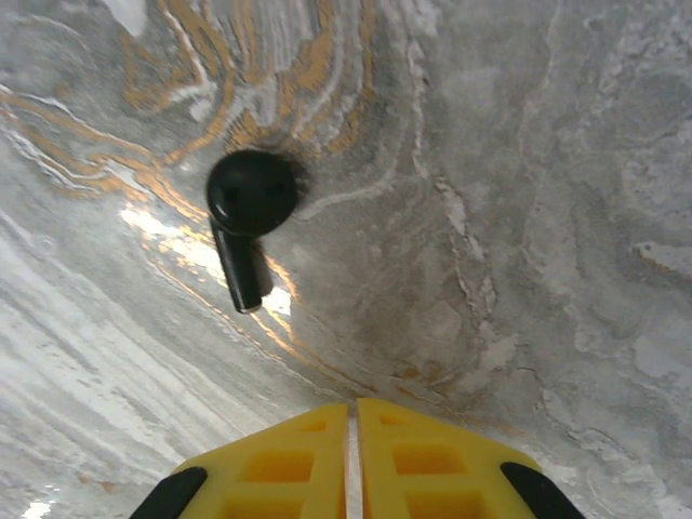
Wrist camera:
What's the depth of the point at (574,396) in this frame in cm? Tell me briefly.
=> 9.0 centimetres.
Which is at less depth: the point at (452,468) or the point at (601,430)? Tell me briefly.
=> The point at (452,468) is closer.
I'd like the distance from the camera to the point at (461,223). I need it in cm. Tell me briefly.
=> Looks like 8.0 centimetres.
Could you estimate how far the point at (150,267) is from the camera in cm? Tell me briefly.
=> I'd say 9.2 centimetres.
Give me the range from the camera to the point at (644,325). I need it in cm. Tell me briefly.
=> Maybe 8.2 centimetres.
